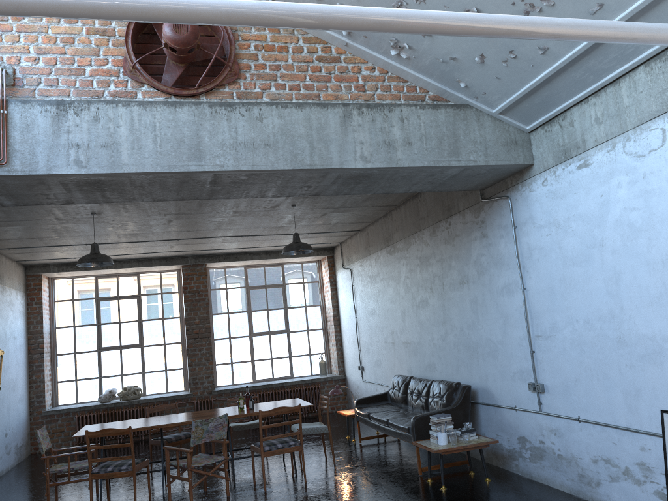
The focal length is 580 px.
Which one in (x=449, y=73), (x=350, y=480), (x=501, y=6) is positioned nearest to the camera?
(x=501, y=6)

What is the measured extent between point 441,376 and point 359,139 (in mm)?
4438

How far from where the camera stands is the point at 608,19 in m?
4.41

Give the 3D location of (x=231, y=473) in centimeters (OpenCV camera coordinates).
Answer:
(-146, 321, 830)

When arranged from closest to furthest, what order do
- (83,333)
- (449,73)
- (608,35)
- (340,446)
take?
(608,35) < (449,73) < (340,446) < (83,333)

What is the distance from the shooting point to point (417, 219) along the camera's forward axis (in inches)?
362

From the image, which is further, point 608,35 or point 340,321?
point 340,321

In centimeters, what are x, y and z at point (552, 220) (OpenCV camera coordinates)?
(224, -30, 593)

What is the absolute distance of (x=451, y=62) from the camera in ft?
18.2

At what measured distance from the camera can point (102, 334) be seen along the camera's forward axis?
1328 centimetres

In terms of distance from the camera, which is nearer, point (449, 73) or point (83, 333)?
point (449, 73)

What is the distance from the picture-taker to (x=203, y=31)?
5845mm

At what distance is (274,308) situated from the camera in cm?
1436

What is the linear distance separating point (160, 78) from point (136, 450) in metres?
7.99

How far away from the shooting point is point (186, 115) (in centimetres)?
529

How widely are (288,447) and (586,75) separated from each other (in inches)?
215

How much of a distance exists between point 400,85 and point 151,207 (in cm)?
420

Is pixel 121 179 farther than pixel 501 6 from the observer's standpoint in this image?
Yes

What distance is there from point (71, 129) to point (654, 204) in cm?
492

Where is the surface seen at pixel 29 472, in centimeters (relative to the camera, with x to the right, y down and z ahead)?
(-522, 380, 990)

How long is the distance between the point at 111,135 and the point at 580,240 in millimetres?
4440

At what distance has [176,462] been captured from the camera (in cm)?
716

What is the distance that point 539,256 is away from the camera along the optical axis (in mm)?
6182
